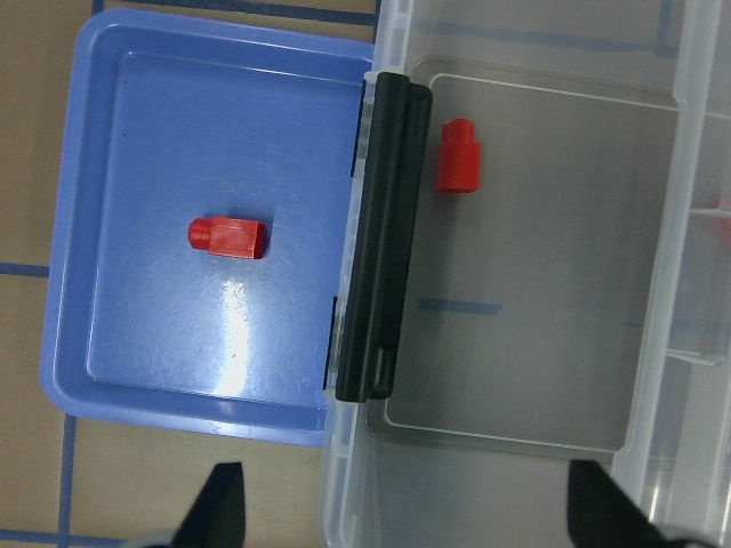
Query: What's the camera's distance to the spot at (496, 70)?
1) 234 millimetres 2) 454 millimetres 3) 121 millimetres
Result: 2) 454 millimetres
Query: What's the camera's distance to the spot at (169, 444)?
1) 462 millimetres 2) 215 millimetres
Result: 1) 462 millimetres
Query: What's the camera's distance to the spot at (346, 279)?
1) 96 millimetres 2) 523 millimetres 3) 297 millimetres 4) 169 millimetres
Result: 3) 297 millimetres
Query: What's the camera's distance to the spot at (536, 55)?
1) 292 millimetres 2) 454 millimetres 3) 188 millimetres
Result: 2) 454 millimetres
